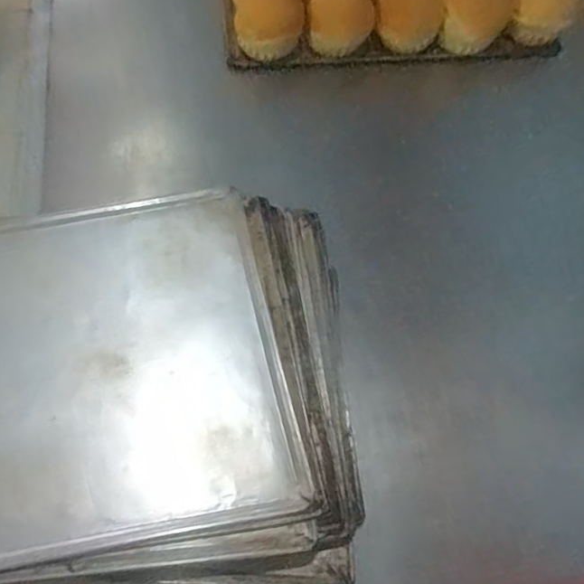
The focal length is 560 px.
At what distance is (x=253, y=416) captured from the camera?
1.630ft

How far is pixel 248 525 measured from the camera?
0.46 meters

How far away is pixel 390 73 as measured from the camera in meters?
0.82

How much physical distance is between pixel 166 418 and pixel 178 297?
12.0 cm

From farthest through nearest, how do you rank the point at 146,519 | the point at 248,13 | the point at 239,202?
the point at 248,13
the point at 239,202
the point at 146,519

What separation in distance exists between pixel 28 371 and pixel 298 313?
26.8cm

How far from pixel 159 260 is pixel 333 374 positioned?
0.21m

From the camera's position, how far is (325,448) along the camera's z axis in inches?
20.07

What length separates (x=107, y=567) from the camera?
0.42 metres

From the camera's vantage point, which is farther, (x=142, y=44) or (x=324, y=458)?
(x=142, y=44)

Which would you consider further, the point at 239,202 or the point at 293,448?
the point at 239,202

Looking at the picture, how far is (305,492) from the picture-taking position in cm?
47.4

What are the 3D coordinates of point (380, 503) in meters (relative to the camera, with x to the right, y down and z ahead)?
(0.079, 0.201, 0.535)

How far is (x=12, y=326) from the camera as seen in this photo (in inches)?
20.21

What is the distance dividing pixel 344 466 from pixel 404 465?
0.07 m

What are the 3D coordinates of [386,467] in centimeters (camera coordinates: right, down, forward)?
(8.7, 17.3, 55.6)

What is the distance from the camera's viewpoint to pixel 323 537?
0.47 m

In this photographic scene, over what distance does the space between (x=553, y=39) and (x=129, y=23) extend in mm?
571

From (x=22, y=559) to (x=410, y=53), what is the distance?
76.5cm

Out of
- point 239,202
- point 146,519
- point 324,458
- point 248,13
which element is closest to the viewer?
point 146,519

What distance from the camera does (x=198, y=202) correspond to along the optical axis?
58.0 cm

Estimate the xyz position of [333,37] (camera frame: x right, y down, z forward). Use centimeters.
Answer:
(4.6, -33.0, 78.5)
